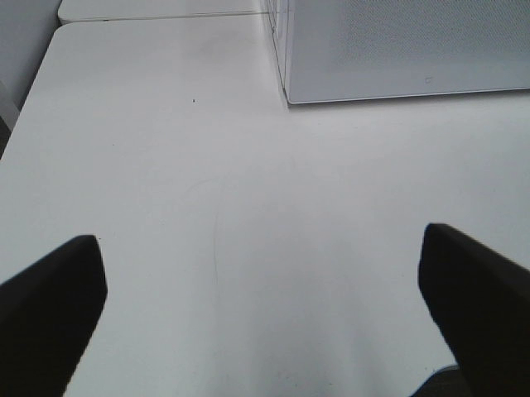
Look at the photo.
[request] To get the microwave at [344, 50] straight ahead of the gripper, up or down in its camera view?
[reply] up
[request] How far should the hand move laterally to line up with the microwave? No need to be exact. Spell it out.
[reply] ninety-nine millimetres right
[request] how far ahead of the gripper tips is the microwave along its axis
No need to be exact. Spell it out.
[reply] three hundred eighty-eight millimetres
